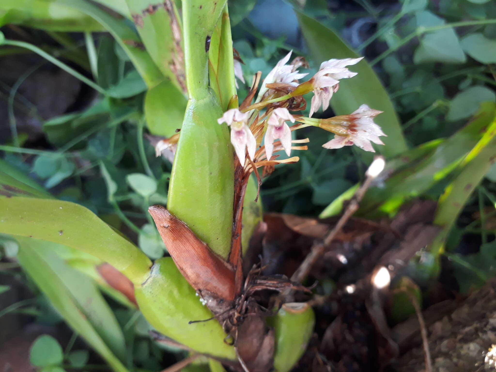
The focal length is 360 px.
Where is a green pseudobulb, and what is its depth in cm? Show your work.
Position in the image: (180, 310)
Opposite edges: (149, 277), (231, 359)
Size in the image = sqrt((231 - 149)^2 + (359 - 277)^2) = 116 px
Physical size: about 4.3 cm
Distance = focal length * physical size / size in the image = 360 * 4.3 / 116 = 13.3 cm
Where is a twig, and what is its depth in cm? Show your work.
Position in the image: (339, 223)
Opposite edges: (296, 281), (383, 159)
Size in the image = sqrt((383 - 296)^2 + (281 - 159)^2) = 150 px
Physical size: about 7.2 cm
Distance = focal length * physical size / size in the image = 360 * 7.2 / 150 = 17.3 cm
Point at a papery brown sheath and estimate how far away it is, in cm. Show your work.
Position in the image: (194, 256)
Opposite edges: (150, 207), (232, 299)
Size in the image = sqrt((232 - 150)^2 + (299 - 207)^2) = 123 px
Physical size: about 4.2 cm
Distance = focal length * physical size / size in the image = 360 * 4.2 / 123 = 12.3 cm
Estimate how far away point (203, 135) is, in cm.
11.0
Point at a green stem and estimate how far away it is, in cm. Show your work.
Position in the image: (56, 63)
Opposite edges: (5, 40), (105, 93)
Size in the image = sqrt((105 - 5)^2 + (93 - 40)^2) = 113 px
Physical size: about 5.8 cm
Distance = focal length * physical size / size in the image = 360 * 5.8 / 113 = 18.5 cm
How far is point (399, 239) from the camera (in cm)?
19.3
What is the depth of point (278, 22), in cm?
23.9
